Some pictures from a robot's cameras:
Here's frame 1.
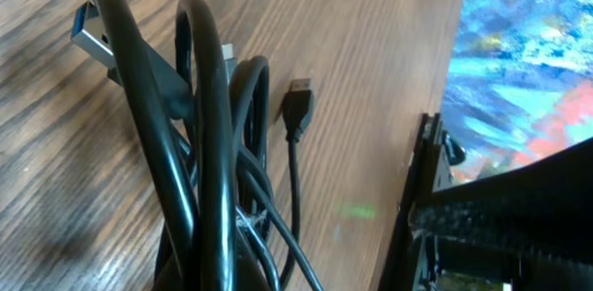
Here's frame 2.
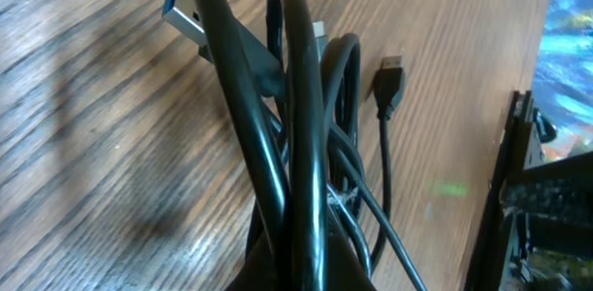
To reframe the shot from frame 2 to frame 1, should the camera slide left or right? right
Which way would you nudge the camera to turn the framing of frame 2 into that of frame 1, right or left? right
